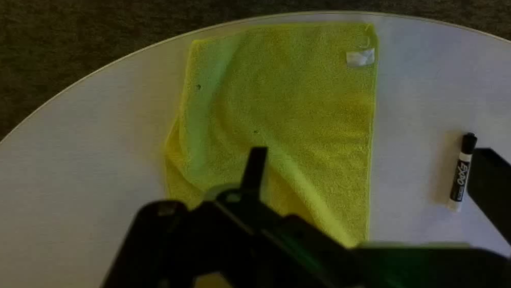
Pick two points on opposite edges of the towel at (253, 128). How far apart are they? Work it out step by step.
Physical span ≈ 27.1 cm
Edge pixels: (174, 124), (371, 135)
Apparent span = √((371 − 174)² + (135 − 124)²) = 197 px
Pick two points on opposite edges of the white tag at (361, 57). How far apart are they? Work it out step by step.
Physical span ≈ 3.5 cm
Edge pixels: (347, 60), (374, 56)
Apparent span = √((374 − 347)² + (60 − 56)²) = 27 px
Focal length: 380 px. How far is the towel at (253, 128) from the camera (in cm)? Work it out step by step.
Distance from the camera = focal length × physical span ÷ apparent span = 380 × 27.1 ÷ 197 = 52.3 cm
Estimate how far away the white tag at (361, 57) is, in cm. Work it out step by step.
Distance from the camera = focal length × physical span ÷ apparent span = 380 × 3.5 ÷ 27 = 49.3 cm
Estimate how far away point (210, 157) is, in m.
0.532
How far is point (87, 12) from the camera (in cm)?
121.2
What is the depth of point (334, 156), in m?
0.533
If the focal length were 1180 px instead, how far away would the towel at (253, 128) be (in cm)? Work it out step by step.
Distance from the camera = focal length × physical span ÷ apparent span = 1180 × 27.1 ÷ 197 = 162.3 cm
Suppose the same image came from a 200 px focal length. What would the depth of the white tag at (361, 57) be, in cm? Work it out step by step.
Distance from the camera = focal length × physical span ÷ apparent span = 200 × 3.5 ÷ 27 = 25.9 cm
